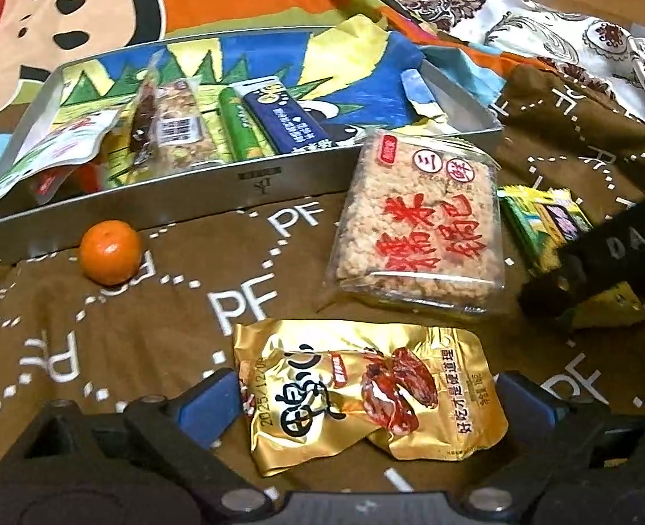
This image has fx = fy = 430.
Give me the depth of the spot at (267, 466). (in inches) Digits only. 5
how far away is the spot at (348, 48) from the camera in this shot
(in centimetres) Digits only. 41
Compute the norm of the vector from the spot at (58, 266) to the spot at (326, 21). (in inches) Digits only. 17
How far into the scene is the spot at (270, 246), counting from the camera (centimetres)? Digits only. 21
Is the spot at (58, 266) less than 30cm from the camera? yep
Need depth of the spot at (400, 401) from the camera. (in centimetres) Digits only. 14
